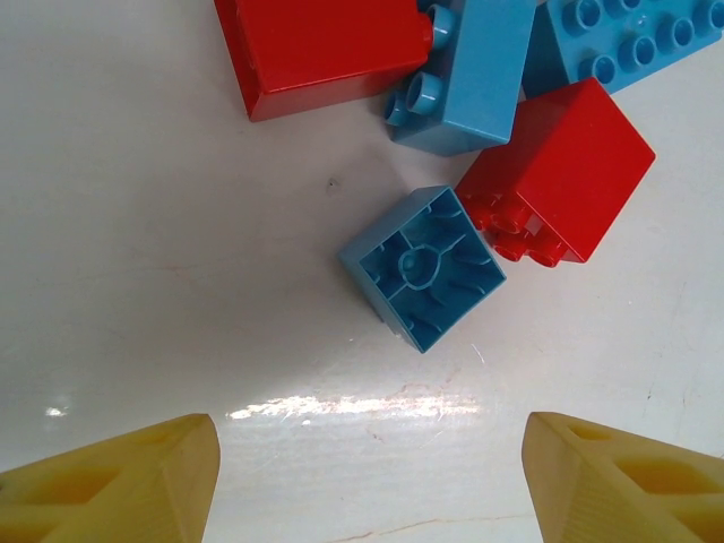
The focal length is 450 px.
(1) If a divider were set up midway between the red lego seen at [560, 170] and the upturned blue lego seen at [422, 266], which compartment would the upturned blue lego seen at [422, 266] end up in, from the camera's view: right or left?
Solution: Left
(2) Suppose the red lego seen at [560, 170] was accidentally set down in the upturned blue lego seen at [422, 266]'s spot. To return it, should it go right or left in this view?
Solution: Right
